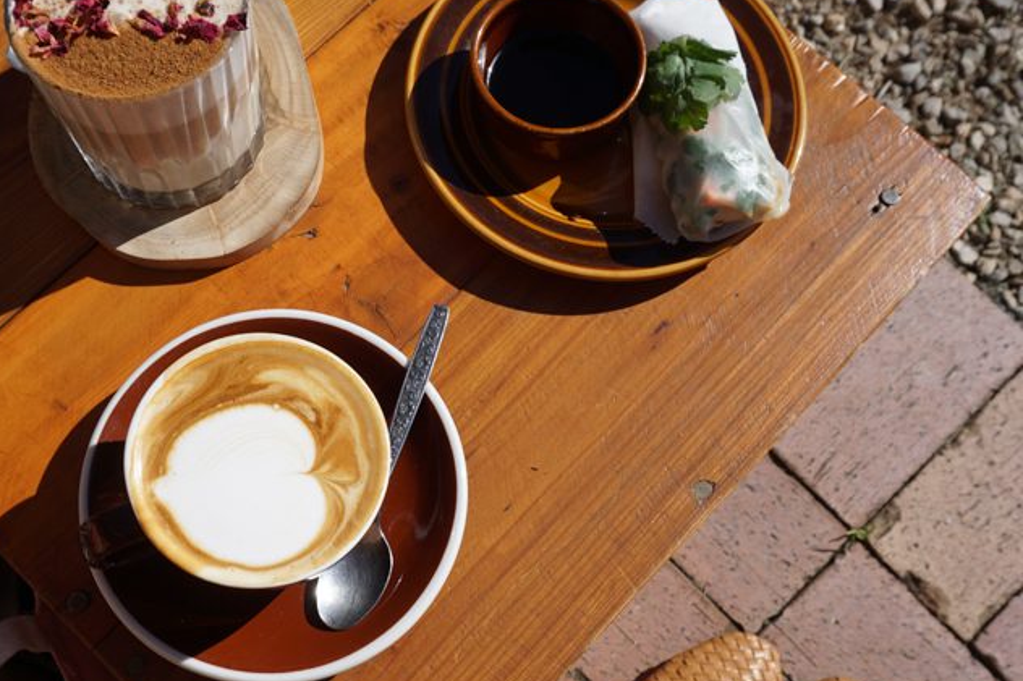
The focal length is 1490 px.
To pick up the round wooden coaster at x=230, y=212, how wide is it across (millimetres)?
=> 114mm
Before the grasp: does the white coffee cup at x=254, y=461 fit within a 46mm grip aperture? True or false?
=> False
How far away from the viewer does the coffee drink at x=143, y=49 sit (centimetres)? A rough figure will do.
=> 55cm
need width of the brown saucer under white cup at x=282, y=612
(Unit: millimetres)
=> 150mm
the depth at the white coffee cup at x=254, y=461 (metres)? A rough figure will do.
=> 0.56m
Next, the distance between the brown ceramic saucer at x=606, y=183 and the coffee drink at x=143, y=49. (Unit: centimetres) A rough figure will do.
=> 20cm
